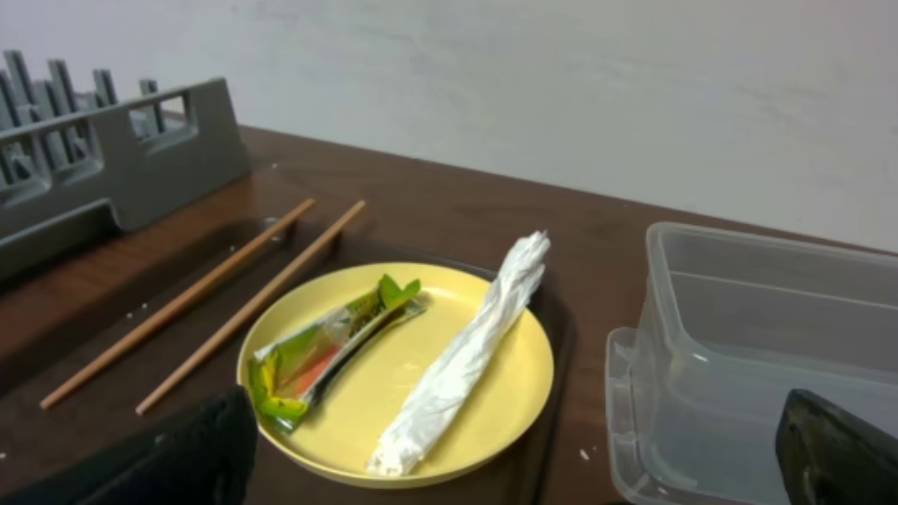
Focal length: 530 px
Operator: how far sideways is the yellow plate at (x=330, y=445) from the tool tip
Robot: left 9.5 centimetres
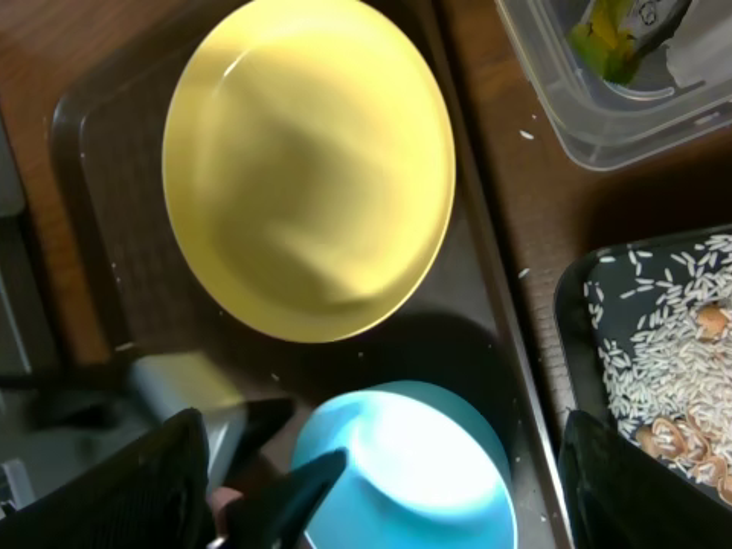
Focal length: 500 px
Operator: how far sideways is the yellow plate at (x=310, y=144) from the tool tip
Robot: left 3.9 centimetres
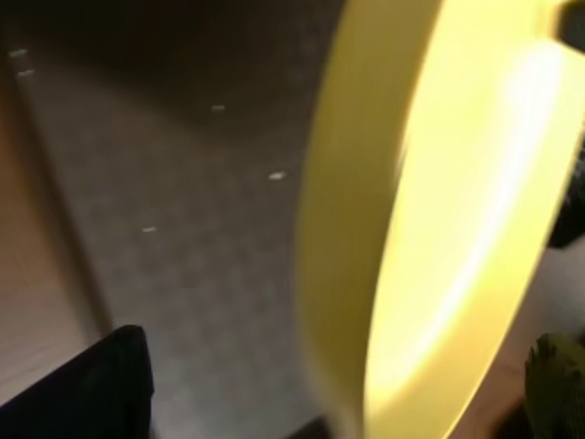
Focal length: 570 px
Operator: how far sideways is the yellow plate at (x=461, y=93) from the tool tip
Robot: right 4.3 centimetres
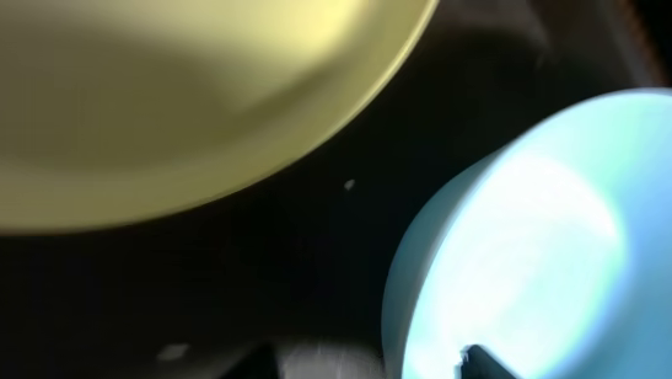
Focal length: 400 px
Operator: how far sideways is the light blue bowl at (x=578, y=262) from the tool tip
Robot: right 6.5 centimetres
